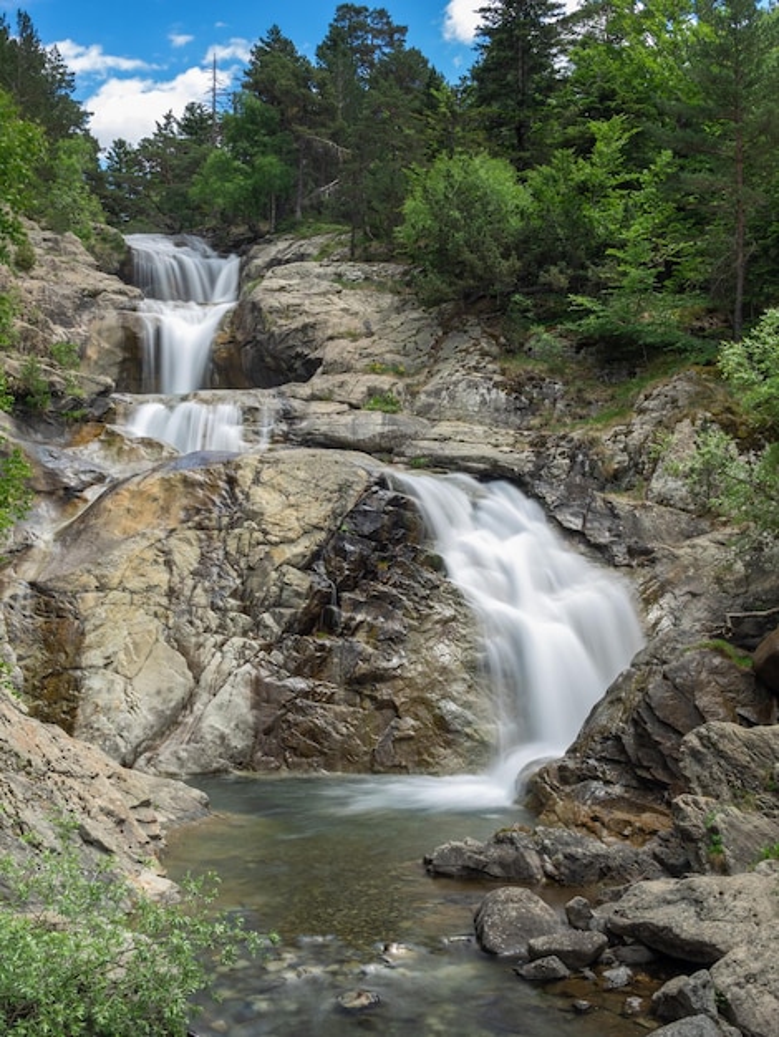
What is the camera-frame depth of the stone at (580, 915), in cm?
777.3
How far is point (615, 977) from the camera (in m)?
6.75
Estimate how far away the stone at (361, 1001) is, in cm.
647.7
